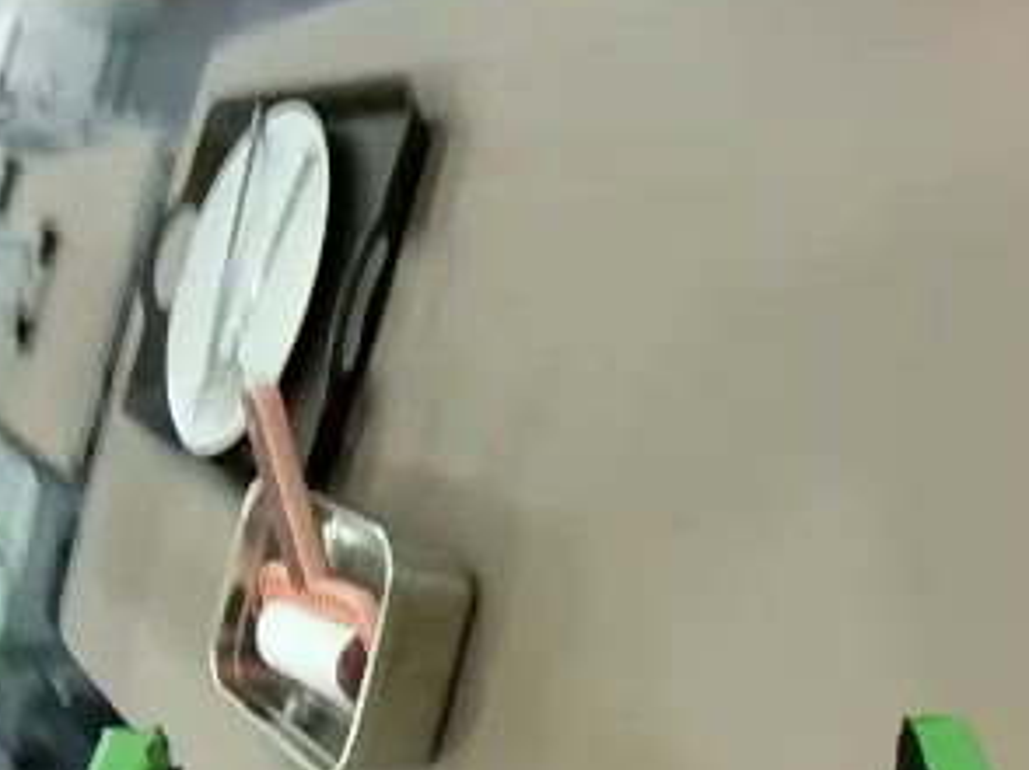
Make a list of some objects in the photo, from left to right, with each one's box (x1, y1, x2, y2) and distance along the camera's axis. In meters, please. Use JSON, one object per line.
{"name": "black tray", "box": [122, 77, 430, 486], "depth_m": 0.798}
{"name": "white plate", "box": [164, 102, 329, 455], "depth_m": 0.910}
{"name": "white cylinder", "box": [256, 602, 364, 714], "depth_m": 0.631}

